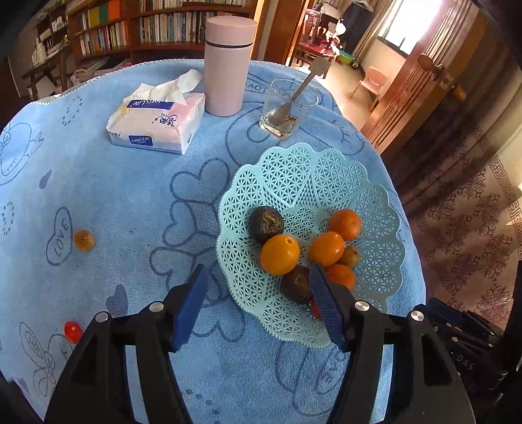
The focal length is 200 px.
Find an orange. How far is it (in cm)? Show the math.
Location: (280, 254)
Opposite edges: (265, 271), (294, 239)
Apparent span = √((294 - 265)² + (271 - 239)²) = 43 px
Actual span ≈ 4.2 cm
Distance from the camera = focal length × actual span / apparent span = 200 × 4.2 / 43 = 19.5 cm
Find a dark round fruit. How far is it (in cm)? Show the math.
Location: (266, 224)
Opposite edges: (249, 232), (279, 213)
Apparent span = √((279 - 249)² + (232 - 213)²) = 36 px
Actual span ≈ 3.7 cm
Distance from the camera = focal length × actual span / apparent span = 200 × 3.7 / 36 = 20.6 cm
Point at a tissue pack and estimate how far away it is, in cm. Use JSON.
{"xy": [157, 124], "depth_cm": 20.5}
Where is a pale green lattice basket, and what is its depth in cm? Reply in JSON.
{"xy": [294, 157], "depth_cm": 22.6}
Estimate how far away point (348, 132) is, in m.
0.319
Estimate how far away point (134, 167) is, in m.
0.223
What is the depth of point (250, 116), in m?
0.299
